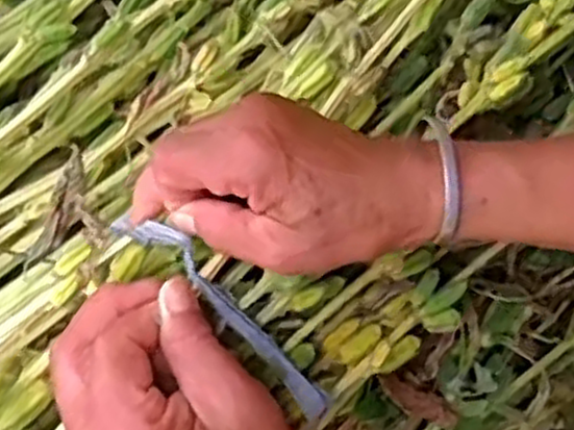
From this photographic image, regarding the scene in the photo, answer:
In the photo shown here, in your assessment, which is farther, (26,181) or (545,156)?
(26,181)

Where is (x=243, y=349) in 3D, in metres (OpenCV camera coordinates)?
(-0.020, 0.061, 0.375)

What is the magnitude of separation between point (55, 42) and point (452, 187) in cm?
29.5

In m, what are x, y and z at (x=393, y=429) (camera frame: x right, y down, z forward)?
(0.060, 0.121, 0.467)

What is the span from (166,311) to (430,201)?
116 millimetres

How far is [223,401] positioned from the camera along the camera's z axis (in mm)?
322

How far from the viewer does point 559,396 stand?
541mm

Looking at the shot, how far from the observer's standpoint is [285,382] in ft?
1.279

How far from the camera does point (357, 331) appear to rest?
426mm

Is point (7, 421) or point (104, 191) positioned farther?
point (104, 191)

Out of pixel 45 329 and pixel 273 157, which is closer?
pixel 273 157

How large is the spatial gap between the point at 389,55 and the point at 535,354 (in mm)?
232

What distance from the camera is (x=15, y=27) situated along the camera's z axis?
0.525 m

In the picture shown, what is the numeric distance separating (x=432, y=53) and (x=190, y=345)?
0.208m

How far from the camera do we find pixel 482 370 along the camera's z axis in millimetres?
470

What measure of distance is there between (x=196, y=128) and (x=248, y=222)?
0.043m

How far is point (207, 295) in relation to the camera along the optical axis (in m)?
0.362

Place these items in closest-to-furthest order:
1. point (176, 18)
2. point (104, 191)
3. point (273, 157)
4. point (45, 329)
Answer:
point (273, 157) < point (45, 329) < point (104, 191) < point (176, 18)

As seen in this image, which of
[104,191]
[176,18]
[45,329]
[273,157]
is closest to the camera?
[273,157]

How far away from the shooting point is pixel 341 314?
0.417m

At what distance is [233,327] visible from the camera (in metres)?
0.371

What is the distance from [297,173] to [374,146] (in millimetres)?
43

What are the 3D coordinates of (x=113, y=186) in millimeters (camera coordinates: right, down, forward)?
(-102, -17, 487)
